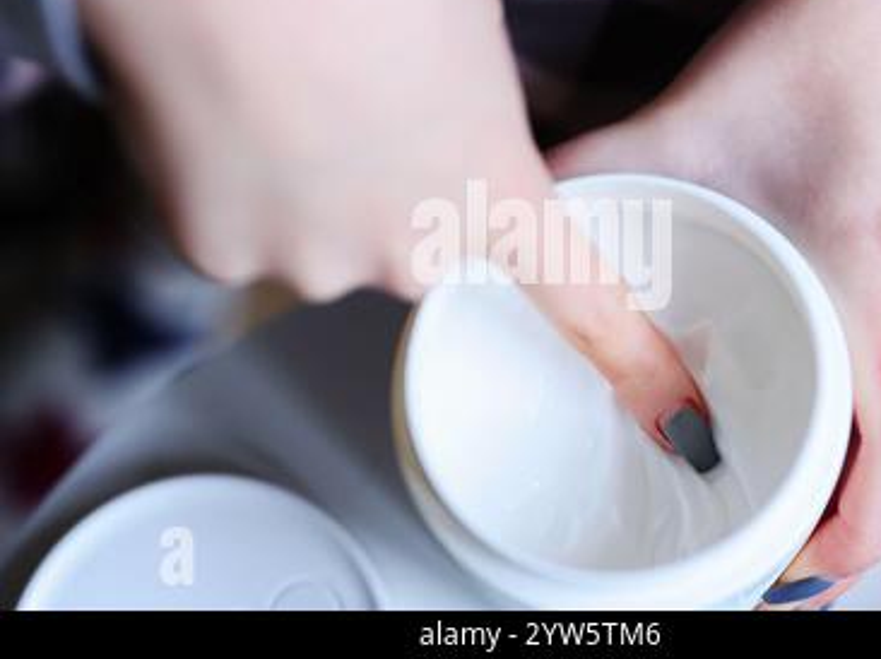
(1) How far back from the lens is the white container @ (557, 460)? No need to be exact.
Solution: about 45 cm
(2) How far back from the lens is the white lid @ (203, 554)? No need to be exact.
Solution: about 45 cm
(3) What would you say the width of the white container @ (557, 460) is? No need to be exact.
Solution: about 9 cm
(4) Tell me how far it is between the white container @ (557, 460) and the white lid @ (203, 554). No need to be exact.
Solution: about 8 cm
